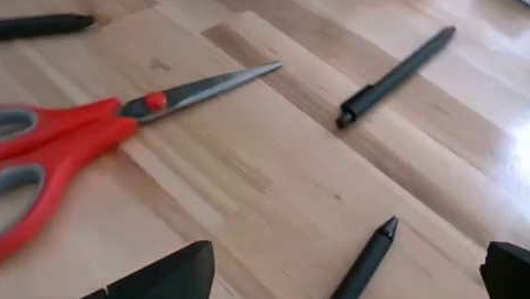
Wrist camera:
Prompt: If the items were listed from top to bottom as they appear in the image, would the scissors at (37,156) come after the dark pen at (6,29)?
Response: Yes

Prompt: Suppose the planner mirrors the frame horizontally. Which side, left or right, holds the dark pen at (6,29)?
Response: Right

Prompt: Which way, right or left, would I slide the gripper in a photo edit to move it away from the scissors at (37,156)?
Response: Right

Prompt: To line up the gripper with the dark pen at (6,29), which way, left or right, should the gripper be moved in the camera's view?
Response: Left

